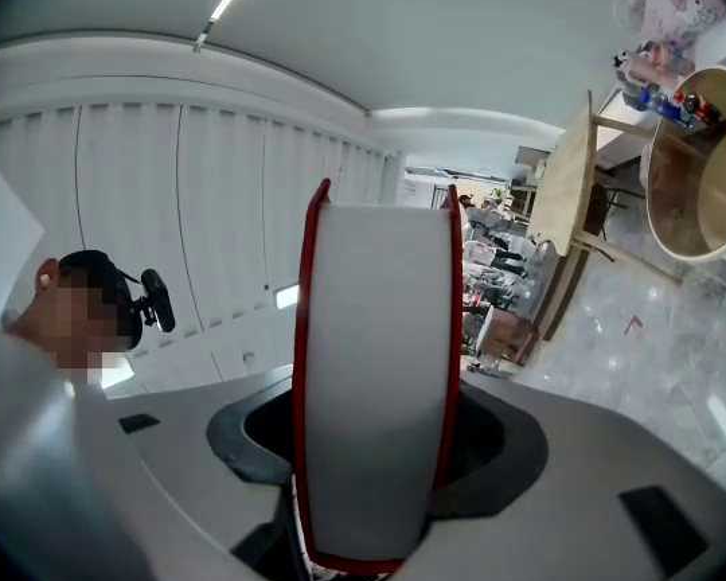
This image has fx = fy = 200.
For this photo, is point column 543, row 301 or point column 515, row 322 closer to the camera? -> point column 543, row 301
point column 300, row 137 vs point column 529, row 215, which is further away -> point column 529, row 215
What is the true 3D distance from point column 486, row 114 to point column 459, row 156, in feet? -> 4.1 feet
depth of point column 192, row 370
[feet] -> 5.3 feet
